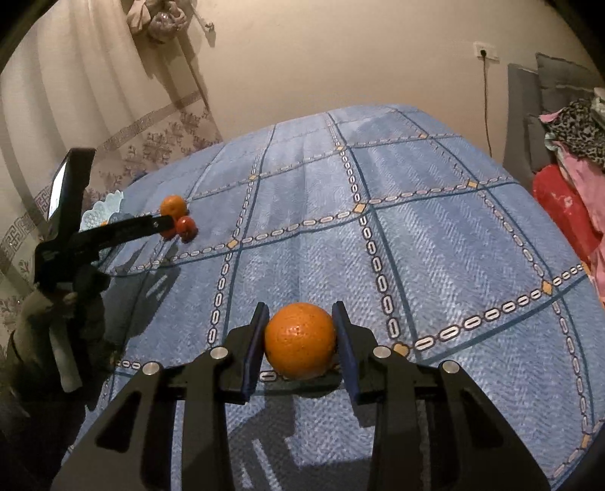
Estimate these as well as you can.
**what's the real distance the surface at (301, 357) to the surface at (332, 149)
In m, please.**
0.282

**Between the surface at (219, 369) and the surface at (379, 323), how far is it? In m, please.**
0.097

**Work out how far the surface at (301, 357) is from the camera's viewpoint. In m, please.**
0.088

